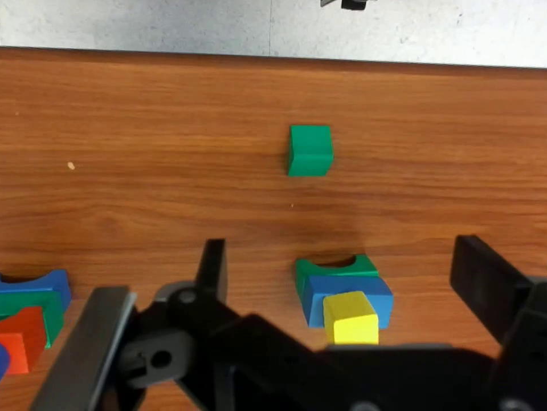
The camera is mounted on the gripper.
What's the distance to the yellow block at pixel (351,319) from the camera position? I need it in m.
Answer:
0.276 m.
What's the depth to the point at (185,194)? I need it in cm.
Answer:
32.9 cm.
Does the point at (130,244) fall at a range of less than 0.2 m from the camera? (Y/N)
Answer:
N.
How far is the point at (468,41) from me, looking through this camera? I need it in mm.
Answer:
1252 mm.
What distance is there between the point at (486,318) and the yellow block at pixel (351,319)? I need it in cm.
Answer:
14.4 cm.
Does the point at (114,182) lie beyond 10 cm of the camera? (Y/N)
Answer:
Y.
